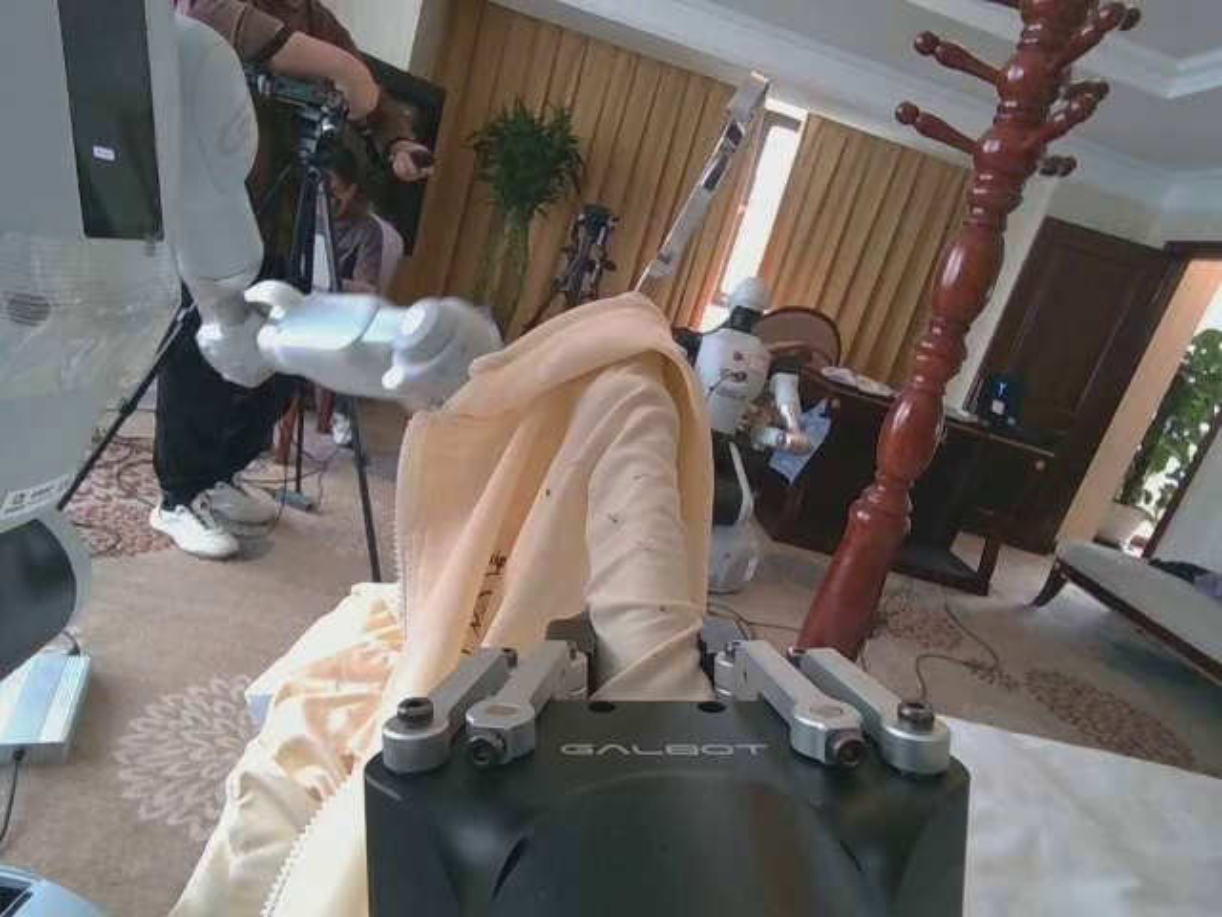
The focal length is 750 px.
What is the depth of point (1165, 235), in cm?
460.2
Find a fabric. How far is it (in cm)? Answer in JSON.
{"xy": [871, 209], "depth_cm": 501.9}
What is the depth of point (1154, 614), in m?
3.195
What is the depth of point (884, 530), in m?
1.111
